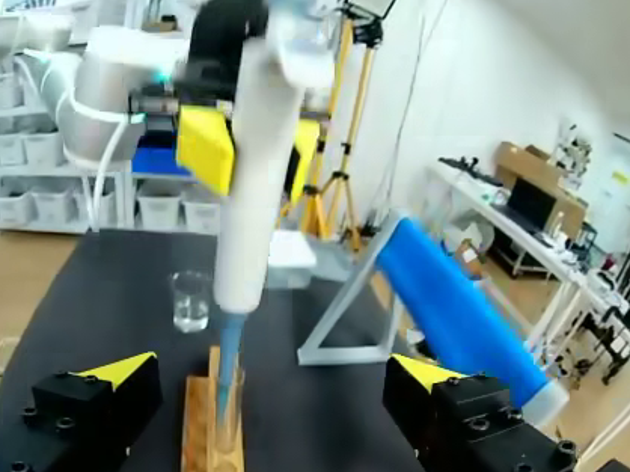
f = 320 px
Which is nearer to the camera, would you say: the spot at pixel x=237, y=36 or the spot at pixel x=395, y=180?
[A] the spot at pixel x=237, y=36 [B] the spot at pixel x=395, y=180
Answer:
A
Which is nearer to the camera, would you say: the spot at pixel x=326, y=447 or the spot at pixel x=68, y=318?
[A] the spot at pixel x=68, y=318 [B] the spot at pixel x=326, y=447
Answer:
B
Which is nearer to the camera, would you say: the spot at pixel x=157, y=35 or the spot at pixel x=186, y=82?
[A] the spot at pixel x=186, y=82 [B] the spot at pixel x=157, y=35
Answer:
A
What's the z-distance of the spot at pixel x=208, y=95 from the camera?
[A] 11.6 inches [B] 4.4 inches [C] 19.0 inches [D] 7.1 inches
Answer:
D
